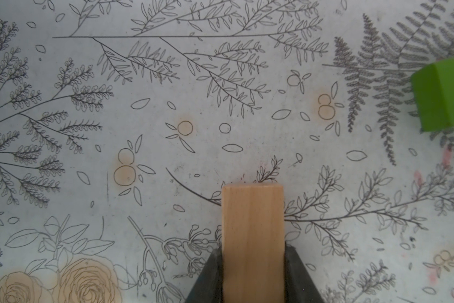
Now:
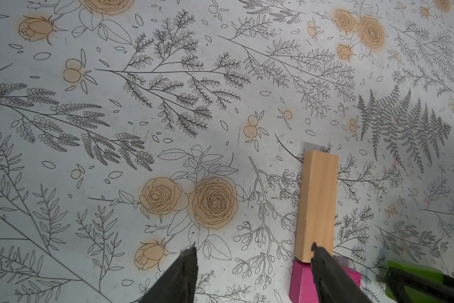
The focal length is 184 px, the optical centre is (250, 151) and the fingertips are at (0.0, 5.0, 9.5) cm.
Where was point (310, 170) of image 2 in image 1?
[222, 224]
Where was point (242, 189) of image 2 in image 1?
[126, 271]
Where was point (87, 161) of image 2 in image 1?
out of view
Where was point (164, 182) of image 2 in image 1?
[19, 279]
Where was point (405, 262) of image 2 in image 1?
out of view
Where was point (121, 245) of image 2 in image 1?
out of view
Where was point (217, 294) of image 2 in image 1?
out of view
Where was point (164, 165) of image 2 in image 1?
[15, 256]
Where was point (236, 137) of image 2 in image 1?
[104, 190]
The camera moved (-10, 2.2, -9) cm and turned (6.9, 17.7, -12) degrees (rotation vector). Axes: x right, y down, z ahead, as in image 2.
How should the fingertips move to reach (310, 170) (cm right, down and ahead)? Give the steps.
Same point in image 1: (222, 224)
Lens distortion: small
Without the rotation = (222, 224) rotated by (-6.9, -17.7, 12) degrees = (134, 246)
Parallax in x = 134 − 310 = -176 px
Pixels from centre = 134 − 250 = -116 px
Depth = (focal length × move right − pixels from centre × move ahead) / parallax = (184 × (-10) − (-116) × (-9)) / (-176) = (-1840 − 1044) / (-176) = -2884 / (-176) = 16.4 cm
Right of the camera = (x − centre x) × depth / focal length = (310 − 250) × 16.4 / 184 = 5.3 cm
Down from the camera = (y − centre y) × depth / focal length = (170 − 151) × 16.4 / 184 = 1.7 cm
From the fingertips = (right, down, depth) − fingertips = (5.3, 1.7, 16.4) − (0.0, 5.0, 9.5) = (5.3, -3.3, 6.9) cm
Between the fingers? no
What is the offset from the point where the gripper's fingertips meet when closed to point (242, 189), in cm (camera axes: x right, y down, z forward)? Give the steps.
Same point in image 1: (126, 271)
Lens distortion: small
Without the rotation = (126, 271) rotated by (-6.9, -17.7, 12) degrees = (-49, 311)
Parallax in x = -49 − 242 = -291 px
Pixels from centre = -49 − 250 = -299 px
Depth = (focal length × move right − pixels from centre × move ahead) / parallax = (184 × (-10) − (-299) × (-9)) / (-291) = (-1840 − 2691) / (-291) = -4531 / (-291) = 15.6 cm
Right of the camera = (x − centre x) × depth / focal length = (242 − 250) × 15.6 / 184 = -0.7 cm
Down from the camera = (y − centre y) × depth / focal length = (189 − 151) × 15.6 / 184 = 3.2 cm
From the fingertips = (right, down, depth) − fingertips = (-0.7, 3.2, 15.6) − (0.0, 5.0, 9.5) = (-0.7, -1.8, 6.1) cm
Between the fingers? no
